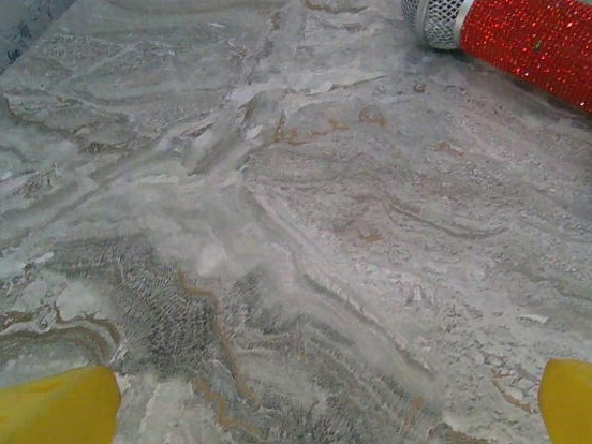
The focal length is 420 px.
The red cylinder lies to the gripper's right.
The scene depth at the red cylinder is 18.3 cm.
